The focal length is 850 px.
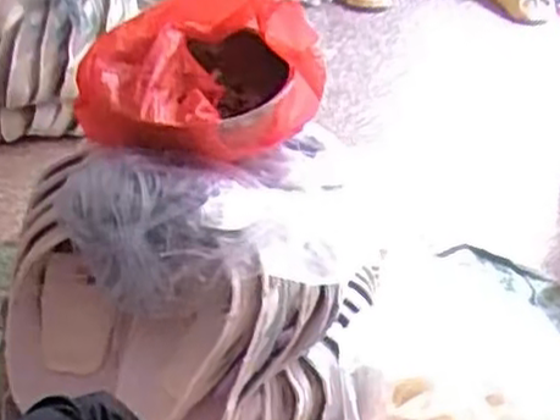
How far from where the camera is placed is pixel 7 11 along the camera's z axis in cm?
121.8

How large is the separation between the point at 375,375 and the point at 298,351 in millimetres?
113

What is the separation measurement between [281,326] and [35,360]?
276mm

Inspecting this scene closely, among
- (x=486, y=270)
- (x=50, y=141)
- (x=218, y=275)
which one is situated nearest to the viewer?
(x=218, y=275)

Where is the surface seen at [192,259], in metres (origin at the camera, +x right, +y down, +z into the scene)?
(-0.082, 0.046, 0.791)

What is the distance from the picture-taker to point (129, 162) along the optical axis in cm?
84.8

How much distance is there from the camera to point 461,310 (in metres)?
1.172

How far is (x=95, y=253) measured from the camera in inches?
32.57

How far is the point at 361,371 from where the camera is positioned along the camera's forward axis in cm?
92.9

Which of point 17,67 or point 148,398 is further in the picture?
point 17,67

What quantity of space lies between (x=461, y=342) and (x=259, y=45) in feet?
1.620

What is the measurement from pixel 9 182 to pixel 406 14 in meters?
1.160

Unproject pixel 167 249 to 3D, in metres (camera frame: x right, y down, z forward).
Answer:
(-0.107, 0.038, 0.808)

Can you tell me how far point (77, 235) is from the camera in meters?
0.822

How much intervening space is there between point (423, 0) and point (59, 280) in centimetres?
151.2

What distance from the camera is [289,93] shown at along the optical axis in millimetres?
945

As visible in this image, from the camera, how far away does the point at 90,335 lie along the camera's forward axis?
2.911 ft

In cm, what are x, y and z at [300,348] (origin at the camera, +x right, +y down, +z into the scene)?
(2.1, 14.1, 86.9)

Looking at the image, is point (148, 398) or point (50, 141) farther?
point (50, 141)

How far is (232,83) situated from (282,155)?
0.104 metres

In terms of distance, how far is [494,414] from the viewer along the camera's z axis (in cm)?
94.7

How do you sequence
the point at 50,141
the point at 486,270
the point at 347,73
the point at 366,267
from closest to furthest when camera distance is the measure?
the point at 366,267, the point at 486,270, the point at 50,141, the point at 347,73

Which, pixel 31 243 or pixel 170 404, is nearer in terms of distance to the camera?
pixel 170 404
